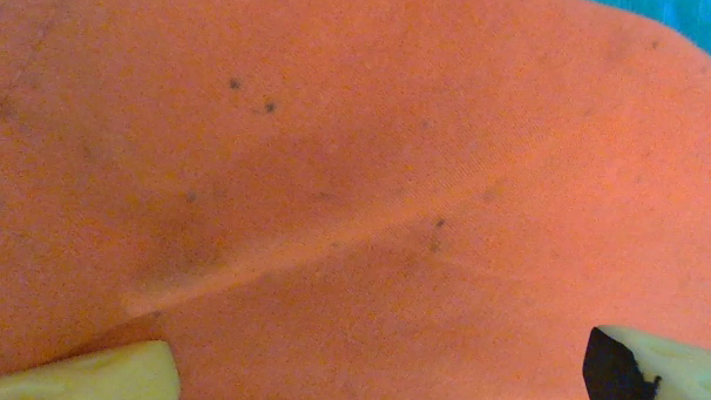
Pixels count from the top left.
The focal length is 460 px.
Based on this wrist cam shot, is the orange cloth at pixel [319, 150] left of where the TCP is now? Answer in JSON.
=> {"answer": true}
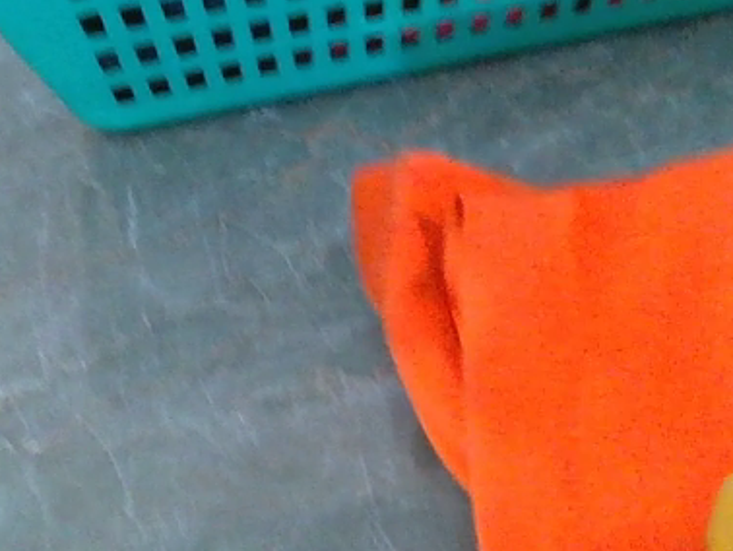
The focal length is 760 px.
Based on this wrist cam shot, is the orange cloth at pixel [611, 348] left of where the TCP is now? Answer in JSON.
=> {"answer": false}
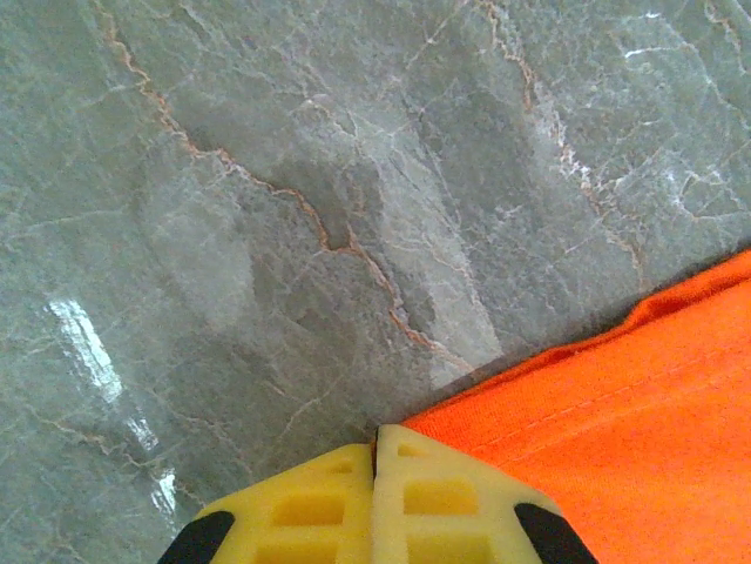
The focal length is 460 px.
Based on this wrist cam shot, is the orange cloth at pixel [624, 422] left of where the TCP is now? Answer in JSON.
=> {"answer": false}
